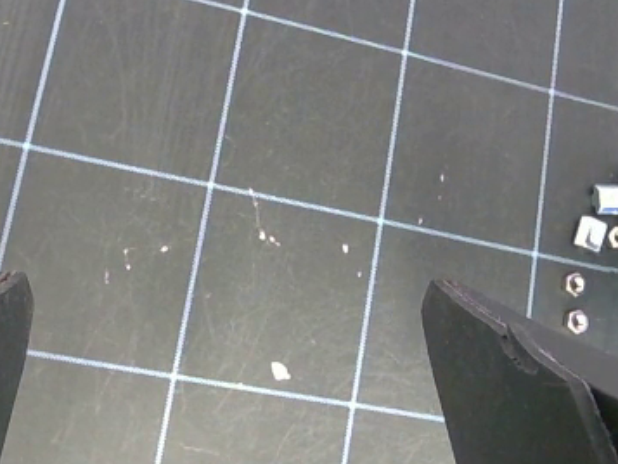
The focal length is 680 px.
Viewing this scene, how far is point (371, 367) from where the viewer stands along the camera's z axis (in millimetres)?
399

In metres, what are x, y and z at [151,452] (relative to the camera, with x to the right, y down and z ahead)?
(-0.084, 0.118, 0.359)

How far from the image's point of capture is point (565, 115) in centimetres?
45.5

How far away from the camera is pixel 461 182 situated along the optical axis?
0.429 meters

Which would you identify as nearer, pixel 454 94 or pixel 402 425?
pixel 402 425

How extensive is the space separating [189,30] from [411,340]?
0.223 meters

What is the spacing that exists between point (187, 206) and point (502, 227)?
0.641 ft

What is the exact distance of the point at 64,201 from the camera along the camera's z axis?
1.178 feet

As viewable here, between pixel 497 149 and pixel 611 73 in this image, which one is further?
pixel 611 73

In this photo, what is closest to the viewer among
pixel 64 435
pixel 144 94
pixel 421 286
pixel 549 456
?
pixel 549 456

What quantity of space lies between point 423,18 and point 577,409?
1.246 feet

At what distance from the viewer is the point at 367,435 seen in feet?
1.295

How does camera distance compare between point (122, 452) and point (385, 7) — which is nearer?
point (122, 452)

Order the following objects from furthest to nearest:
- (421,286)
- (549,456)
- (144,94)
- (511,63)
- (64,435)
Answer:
(511,63), (421,286), (144,94), (64,435), (549,456)

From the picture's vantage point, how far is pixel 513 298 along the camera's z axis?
1.411ft

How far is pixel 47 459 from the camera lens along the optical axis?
1.128 ft

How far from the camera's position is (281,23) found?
1.333ft

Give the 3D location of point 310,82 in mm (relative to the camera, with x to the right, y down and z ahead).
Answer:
(0, -90, 408)

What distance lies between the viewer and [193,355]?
0.371 meters

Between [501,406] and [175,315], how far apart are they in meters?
0.277

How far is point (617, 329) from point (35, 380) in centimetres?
35.2

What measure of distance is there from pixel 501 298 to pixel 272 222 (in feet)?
0.490

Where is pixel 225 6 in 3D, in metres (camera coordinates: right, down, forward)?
(-0.050, -0.134, 0.397)
